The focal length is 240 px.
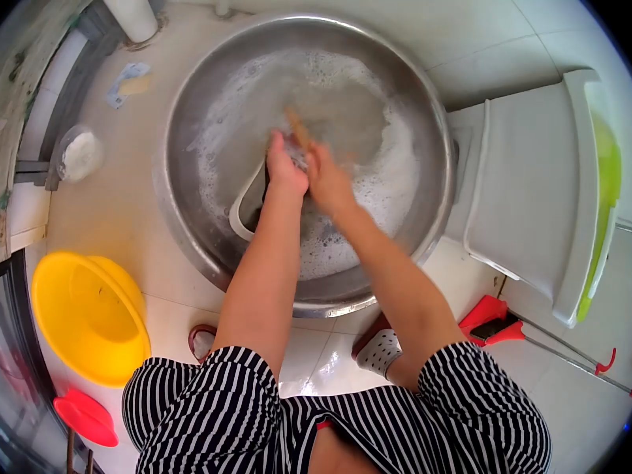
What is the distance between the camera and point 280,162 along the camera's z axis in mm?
380

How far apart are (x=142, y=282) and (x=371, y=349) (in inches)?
22.77

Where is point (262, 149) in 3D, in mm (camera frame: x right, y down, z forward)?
(-96, -164, 421)

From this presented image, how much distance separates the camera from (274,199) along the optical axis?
0.357m

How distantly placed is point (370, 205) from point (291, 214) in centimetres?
20.8

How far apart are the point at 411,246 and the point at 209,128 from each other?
0.482 m

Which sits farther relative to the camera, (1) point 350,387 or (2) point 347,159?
(1) point 350,387

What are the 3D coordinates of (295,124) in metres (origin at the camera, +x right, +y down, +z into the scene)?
(-0.035, -0.210, 0.419)

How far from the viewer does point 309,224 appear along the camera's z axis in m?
0.482

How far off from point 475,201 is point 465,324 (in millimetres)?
585

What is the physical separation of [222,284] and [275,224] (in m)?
0.123

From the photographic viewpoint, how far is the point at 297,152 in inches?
16.35

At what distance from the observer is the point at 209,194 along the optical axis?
0.407 metres

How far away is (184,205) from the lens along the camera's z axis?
13.22 inches

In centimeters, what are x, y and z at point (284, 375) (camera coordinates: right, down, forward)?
(-8.4, 39.2, 59.9)

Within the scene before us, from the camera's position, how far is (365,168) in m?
0.484

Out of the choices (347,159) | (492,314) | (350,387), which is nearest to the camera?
(347,159)

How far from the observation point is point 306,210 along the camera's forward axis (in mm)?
479

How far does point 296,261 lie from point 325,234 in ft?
0.539

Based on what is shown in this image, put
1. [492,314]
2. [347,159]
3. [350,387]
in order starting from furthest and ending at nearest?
1. [492,314]
2. [350,387]
3. [347,159]

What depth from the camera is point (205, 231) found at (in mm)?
376
